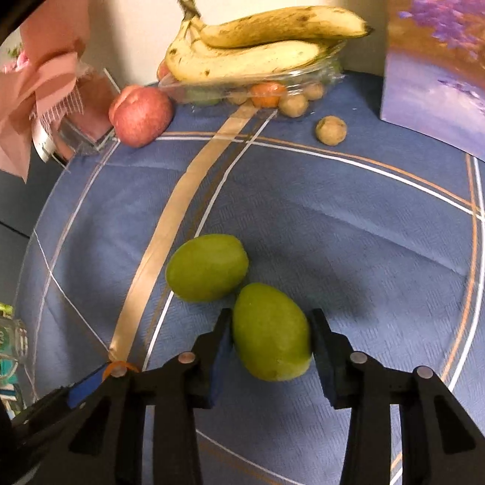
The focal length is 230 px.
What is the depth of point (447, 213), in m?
0.125
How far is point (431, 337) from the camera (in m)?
0.106
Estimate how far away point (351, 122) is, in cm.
16.8
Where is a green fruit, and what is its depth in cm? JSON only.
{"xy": [271, 329], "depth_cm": 10.0}
